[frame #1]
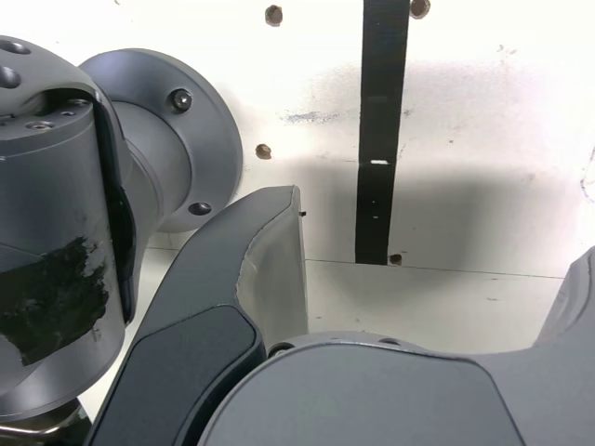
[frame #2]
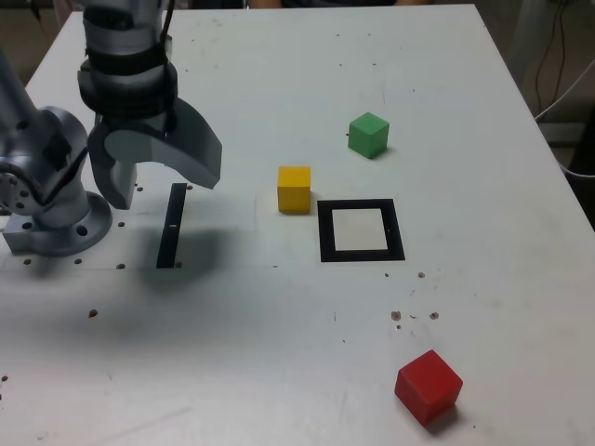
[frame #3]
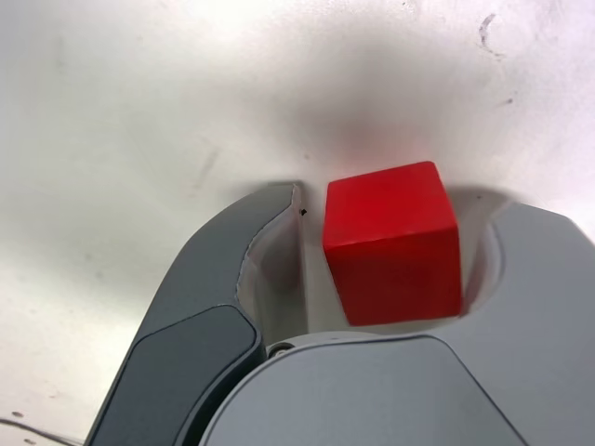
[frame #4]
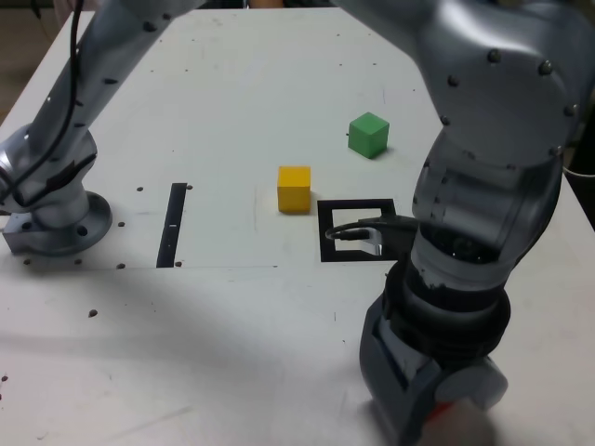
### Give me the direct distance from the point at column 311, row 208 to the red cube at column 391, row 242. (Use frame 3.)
Going straight from the point at column 311, row 208 to the red cube at column 391, row 242 covers 53 millimeters.

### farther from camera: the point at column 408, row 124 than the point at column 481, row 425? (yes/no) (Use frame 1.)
Yes.

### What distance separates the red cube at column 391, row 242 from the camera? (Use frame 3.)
Relative to the camera, the red cube at column 391, row 242 sits at a depth of 105 millimeters.

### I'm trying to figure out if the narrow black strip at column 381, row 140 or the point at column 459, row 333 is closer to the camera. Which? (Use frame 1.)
In the comparison between the narrow black strip at column 381, row 140 and the point at column 459, row 333, the closer to the camera is the narrow black strip at column 381, row 140.

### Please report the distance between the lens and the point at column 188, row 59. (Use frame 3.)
Looking through the camera, the point at column 188, row 59 is about 121 millimeters away.

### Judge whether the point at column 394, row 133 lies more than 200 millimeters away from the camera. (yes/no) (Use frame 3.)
No.

